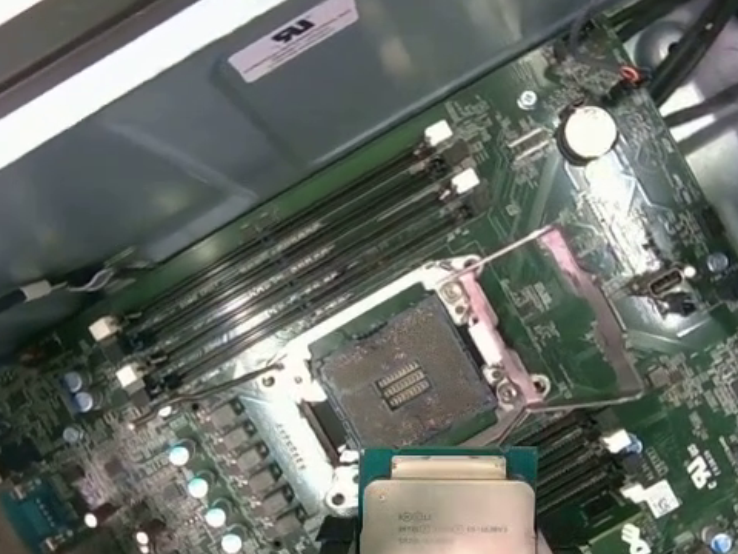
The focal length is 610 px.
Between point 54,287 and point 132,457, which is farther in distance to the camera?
point 132,457

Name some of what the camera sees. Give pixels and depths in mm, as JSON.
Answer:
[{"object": "open socket", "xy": [402, 379], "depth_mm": 244}, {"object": "cpu", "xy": [448, 553], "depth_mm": 141}]

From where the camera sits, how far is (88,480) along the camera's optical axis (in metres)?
0.257

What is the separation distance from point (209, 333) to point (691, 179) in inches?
8.12

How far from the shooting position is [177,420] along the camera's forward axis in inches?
10.04

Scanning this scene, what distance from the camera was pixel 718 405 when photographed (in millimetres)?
238

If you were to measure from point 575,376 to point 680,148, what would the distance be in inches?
4.26

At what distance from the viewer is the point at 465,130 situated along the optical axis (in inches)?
9.71

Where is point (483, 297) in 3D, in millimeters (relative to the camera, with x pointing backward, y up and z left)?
(-231, -8, -44)

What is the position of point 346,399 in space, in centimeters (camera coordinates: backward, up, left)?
(-24.6, -5.0, 0.9)

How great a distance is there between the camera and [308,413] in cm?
24.8

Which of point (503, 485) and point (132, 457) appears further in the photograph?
point (132, 457)

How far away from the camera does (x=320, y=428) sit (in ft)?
0.814

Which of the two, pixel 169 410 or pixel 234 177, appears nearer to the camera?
pixel 234 177

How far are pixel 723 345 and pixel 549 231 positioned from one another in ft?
0.283

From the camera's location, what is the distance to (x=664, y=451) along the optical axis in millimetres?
240

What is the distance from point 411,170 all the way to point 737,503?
0.636 feet

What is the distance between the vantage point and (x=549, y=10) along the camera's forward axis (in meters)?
0.217
